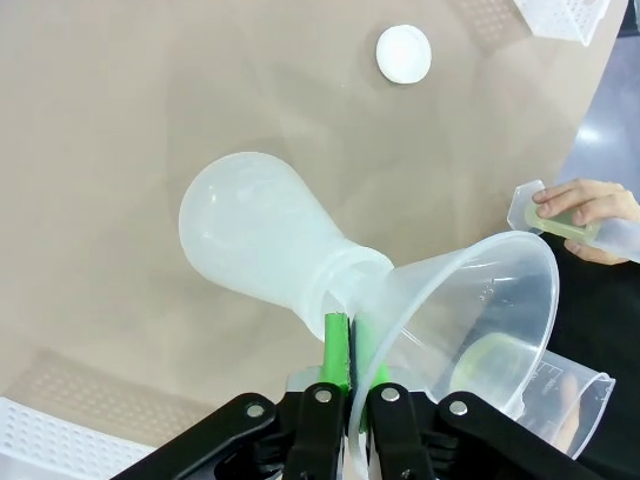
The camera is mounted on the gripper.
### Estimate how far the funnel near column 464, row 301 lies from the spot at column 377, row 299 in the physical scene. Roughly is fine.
Just about 5 cm.

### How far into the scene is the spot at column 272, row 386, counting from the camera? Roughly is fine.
Estimated at 38 cm.

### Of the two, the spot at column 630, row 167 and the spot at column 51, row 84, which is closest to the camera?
That would be the spot at column 51, row 84.

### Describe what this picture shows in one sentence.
A black gripper with green tips holds a clear funnel at the mouth of a translucent white bottle on a tan table, while a person nearby holds clear plastic items.

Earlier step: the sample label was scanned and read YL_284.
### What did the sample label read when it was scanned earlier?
It read YL_284.

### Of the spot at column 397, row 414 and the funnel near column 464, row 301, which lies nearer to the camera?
The spot at column 397, row 414 is nearer the lens.

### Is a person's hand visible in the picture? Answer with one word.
Yes

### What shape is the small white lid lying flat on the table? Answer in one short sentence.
The lid is round.

